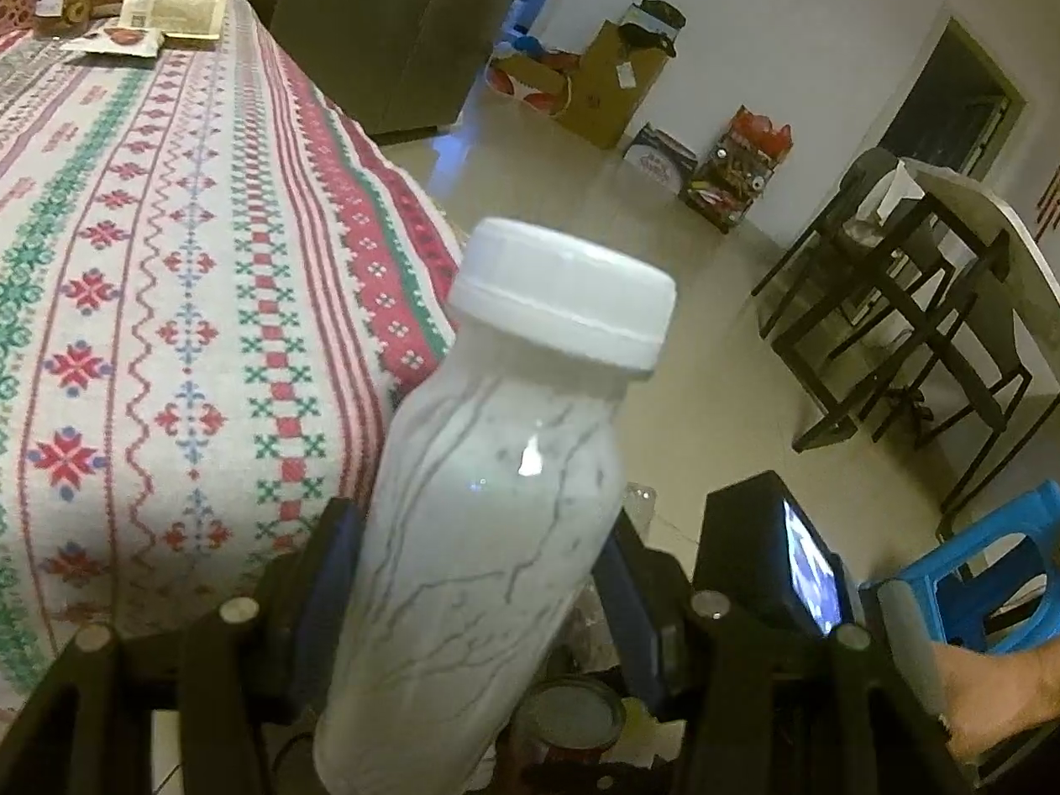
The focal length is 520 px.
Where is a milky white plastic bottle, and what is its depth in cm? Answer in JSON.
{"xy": [500, 482], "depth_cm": 8.1}
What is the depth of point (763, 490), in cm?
15.9
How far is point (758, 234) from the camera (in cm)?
233.0
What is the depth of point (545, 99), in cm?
229.9
